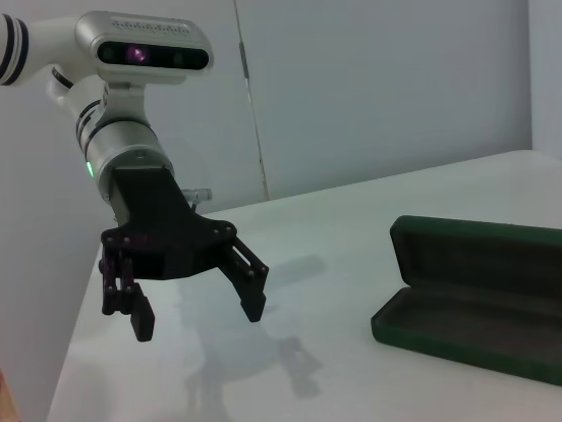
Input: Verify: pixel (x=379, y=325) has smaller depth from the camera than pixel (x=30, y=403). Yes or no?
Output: Yes.
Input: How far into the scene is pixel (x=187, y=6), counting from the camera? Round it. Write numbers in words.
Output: Seventy-two centimetres.
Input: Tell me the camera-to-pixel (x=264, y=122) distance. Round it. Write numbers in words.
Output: Seventy-nine centimetres.
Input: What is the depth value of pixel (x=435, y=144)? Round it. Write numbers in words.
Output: Eighty-seven centimetres.
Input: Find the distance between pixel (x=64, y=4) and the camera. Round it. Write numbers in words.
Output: Sixty-nine centimetres.
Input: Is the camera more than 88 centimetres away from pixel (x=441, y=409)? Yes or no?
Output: No.
